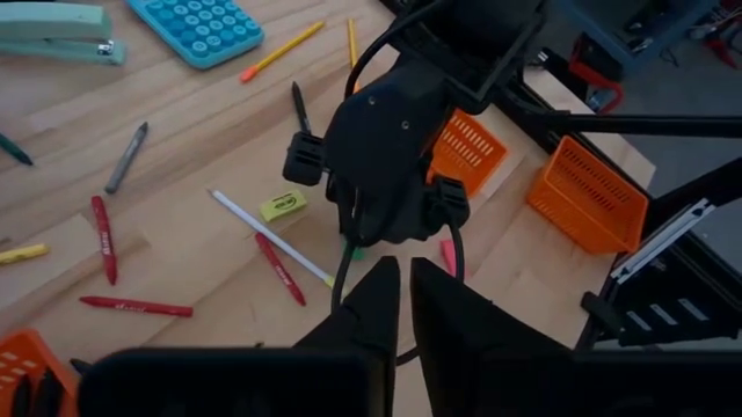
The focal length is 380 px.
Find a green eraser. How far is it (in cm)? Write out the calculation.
Location: (284, 204)
Endpoints: (262, 214), (303, 196)
Size in the image = sqrt((303 - 262)^2 + (214 - 196)^2) = 45 px
True size: about 4.7 cm
Distance from the camera = focal length * true size / size in the image = 380 * 4.7 / 45 = 39.7 cm
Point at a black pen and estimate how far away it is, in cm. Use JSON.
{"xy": [295, 86], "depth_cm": 48.5}
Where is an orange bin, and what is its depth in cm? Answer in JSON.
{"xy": [581, 178], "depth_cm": 57.2}
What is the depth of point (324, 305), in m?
0.379
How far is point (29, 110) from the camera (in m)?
0.368
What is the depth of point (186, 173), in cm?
39.2
